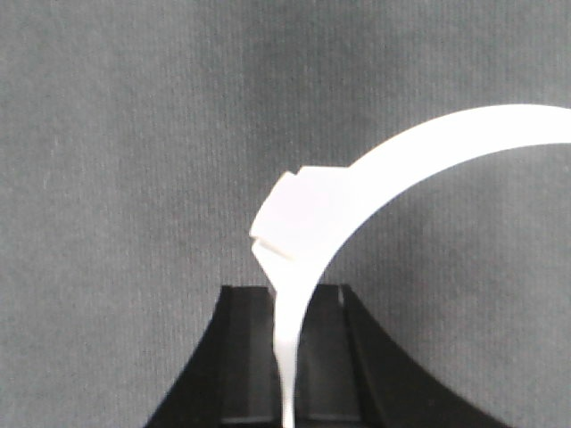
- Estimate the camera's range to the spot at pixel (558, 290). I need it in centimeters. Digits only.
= 19.4
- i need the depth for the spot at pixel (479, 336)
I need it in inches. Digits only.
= 7.9
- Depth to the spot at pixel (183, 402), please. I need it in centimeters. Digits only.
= 7.4
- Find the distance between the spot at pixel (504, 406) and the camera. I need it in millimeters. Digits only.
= 201
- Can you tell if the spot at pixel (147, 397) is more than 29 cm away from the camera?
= no
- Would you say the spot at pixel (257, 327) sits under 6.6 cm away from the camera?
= no
